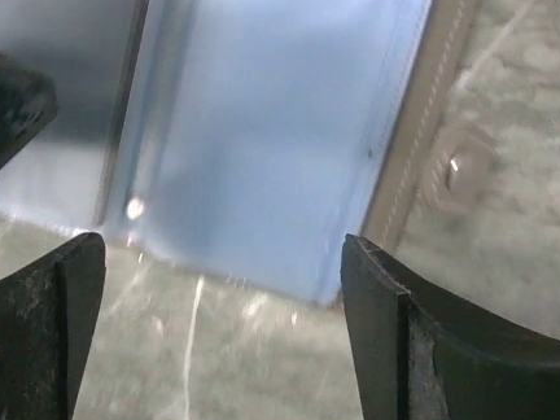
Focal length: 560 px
To be in line with the card holder at (x=246, y=48), the fingertips should slide 0.006 m to the right.
